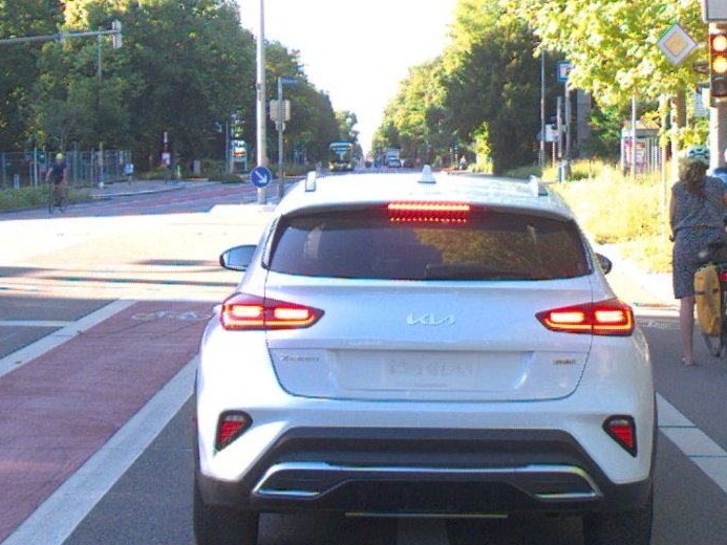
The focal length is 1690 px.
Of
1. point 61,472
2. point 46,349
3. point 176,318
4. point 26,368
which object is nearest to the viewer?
point 61,472

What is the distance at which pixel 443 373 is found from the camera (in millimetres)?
6075

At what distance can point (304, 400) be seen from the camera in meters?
6.15

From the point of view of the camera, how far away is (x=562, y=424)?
6136 mm

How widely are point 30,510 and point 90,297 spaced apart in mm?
12017

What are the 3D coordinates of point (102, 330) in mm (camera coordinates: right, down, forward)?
(-2380, 504, 15693)

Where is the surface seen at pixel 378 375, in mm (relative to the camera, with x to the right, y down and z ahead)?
(55, 354, 6131)

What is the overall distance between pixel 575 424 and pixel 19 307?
1266 cm

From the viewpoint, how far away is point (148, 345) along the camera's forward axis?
47.9 ft

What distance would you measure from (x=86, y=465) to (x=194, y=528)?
2.63 meters

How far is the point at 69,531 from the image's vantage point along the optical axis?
729 centimetres

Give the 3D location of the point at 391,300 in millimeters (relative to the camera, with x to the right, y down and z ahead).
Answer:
(103, 94, 6135)

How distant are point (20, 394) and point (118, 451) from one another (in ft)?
7.76

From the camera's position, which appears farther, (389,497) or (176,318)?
(176,318)

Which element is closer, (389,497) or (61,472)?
(389,497)

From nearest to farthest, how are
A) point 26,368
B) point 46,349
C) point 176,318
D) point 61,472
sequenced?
point 61,472
point 26,368
point 46,349
point 176,318

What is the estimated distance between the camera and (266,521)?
626 cm

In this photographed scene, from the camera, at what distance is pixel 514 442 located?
20.0ft

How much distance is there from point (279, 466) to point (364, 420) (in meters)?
0.35

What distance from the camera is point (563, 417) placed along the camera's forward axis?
6.12 m

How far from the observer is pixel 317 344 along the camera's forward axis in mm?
6170

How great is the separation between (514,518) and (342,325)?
36.2 inches

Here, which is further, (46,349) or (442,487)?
(46,349)
